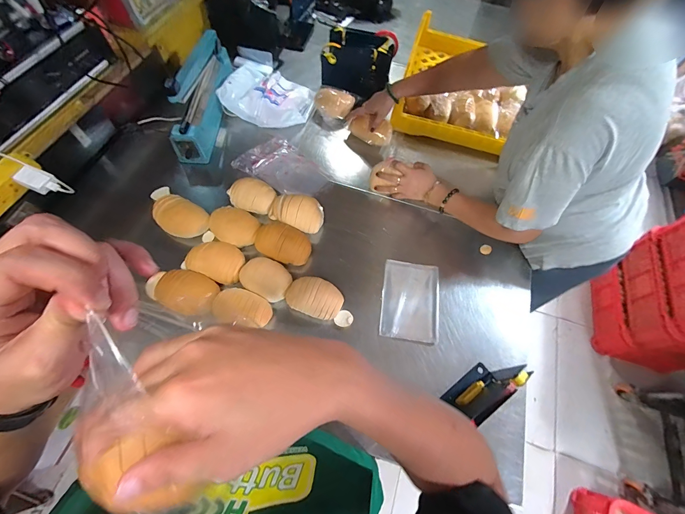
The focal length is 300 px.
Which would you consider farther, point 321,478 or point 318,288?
point 318,288

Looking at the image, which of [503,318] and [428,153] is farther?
[503,318]

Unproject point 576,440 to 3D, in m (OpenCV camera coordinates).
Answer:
(0.904, 0.710, 1.168)

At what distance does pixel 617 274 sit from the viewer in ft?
4.38

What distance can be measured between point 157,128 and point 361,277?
753 mm

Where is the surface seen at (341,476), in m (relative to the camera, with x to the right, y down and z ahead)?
(-0.001, 0.210, 0.289)

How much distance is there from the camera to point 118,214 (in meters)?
0.86

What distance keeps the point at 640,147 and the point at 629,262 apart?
3.610 ft

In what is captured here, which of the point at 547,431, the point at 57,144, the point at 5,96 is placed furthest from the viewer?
the point at 547,431

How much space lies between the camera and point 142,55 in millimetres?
778

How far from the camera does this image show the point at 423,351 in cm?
65.1

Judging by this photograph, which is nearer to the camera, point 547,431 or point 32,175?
point 32,175

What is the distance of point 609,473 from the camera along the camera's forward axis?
1118 millimetres

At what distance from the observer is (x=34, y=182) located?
1.880 ft

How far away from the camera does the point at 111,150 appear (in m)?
0.82

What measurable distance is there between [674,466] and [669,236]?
0.84 m

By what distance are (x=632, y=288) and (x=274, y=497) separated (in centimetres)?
159.7

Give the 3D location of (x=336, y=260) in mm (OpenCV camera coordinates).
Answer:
(-14, 9, 765)

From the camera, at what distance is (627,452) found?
1.17 metres

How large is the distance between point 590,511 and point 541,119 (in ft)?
4.24

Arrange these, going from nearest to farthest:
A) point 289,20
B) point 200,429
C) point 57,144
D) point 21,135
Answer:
point 200,429 → point 21,135 → point 57,144 → point 289,20

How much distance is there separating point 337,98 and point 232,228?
50.0cm

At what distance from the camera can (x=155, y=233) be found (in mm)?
1172
